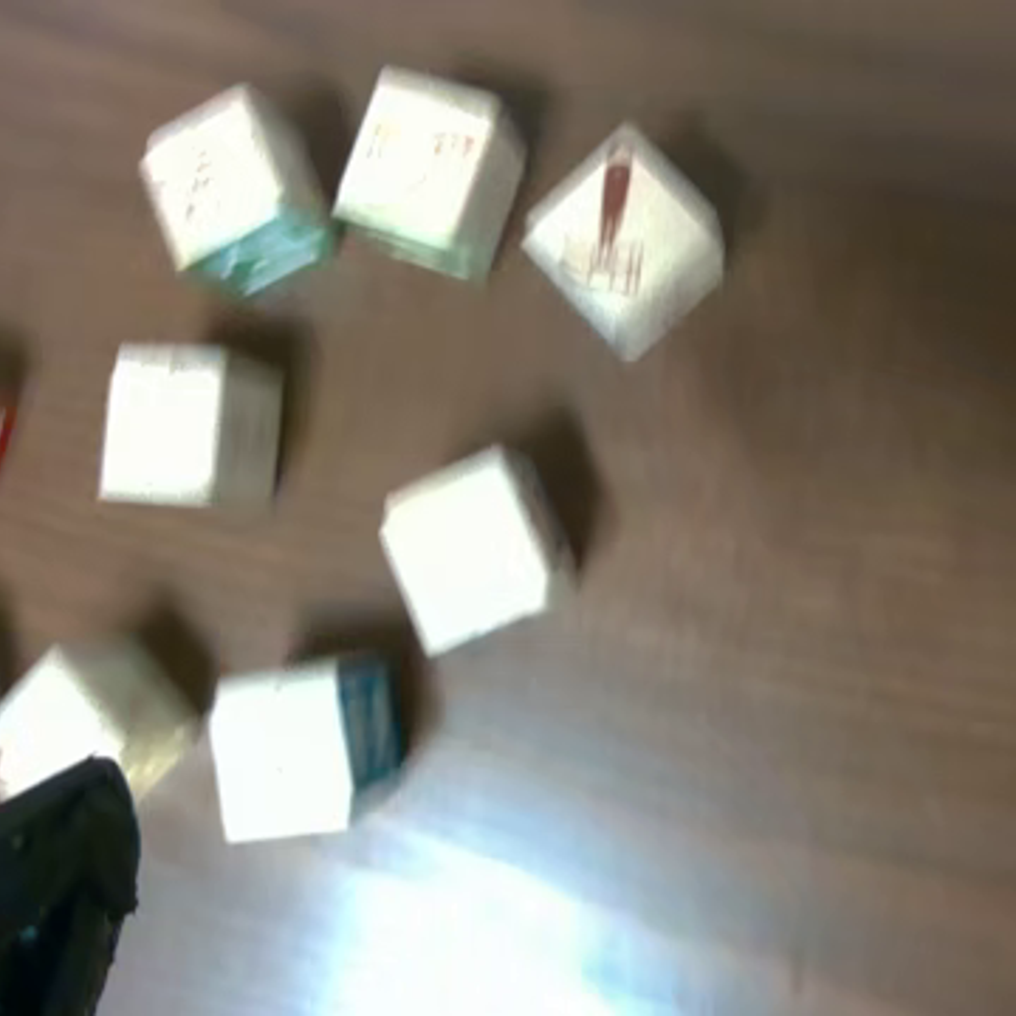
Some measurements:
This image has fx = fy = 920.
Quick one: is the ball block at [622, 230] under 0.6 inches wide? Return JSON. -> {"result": false}
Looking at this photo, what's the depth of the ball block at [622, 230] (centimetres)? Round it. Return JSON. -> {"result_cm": 19}
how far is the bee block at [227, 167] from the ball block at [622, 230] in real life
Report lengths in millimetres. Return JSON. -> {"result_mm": 95}
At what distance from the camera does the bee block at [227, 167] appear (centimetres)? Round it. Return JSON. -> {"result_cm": 21}
